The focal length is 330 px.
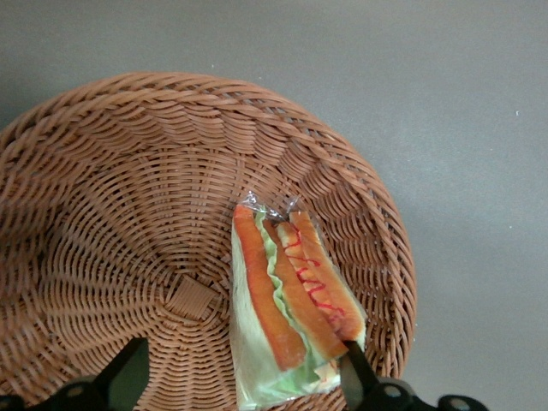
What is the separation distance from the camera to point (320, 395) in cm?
24.8

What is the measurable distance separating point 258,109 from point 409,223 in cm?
15.1

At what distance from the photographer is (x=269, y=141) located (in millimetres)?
200

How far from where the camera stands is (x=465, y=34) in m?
0.233

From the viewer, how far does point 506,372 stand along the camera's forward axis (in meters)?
0.288

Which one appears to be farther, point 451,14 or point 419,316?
point 419,316

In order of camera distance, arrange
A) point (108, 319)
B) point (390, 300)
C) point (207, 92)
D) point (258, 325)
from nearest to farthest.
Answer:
point (258, 325)
point (207, 92)
point (390, 300)
point (108, 319)

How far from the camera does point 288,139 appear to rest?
192 millimetres

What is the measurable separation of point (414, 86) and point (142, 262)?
0.754 ft

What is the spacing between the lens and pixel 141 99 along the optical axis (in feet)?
0.583

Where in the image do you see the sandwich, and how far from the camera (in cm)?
(287, 300), 15.7 cm

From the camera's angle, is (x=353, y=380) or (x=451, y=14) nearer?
(x=353, y=380)

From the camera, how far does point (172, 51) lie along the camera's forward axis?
219mm

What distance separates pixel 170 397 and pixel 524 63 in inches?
14.26

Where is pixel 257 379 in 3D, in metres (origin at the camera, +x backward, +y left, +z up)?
(-0.150, 0.009, -0.077)

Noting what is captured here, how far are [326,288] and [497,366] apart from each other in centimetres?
23.3

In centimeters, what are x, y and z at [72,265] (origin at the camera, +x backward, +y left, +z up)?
(-23.0, 14.2, -3.9)

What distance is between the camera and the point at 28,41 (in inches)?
8.32
